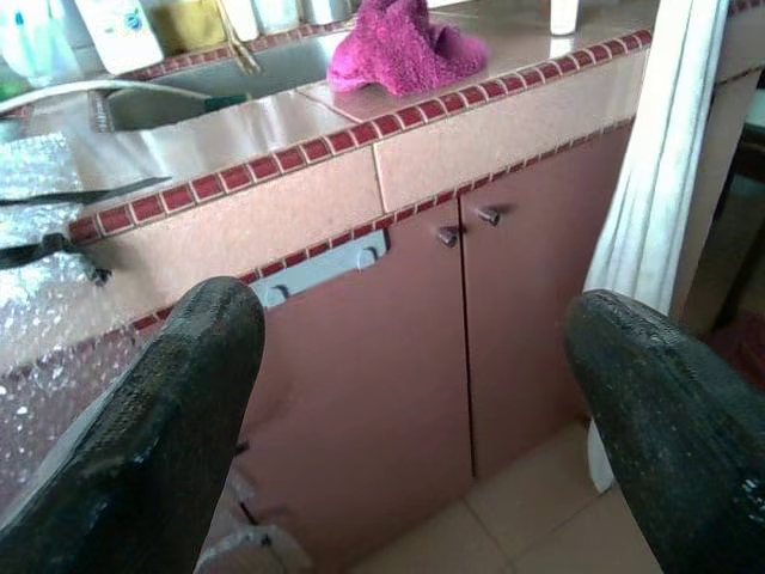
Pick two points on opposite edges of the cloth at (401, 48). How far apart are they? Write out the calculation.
Actual span ~ 13.3 cm
Opposite edges: (335, 48), (487, 48)
Span in the image = 487 - 335 = 152 px
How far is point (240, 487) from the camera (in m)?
0.556
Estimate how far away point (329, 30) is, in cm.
76.7
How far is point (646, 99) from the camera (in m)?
0.464
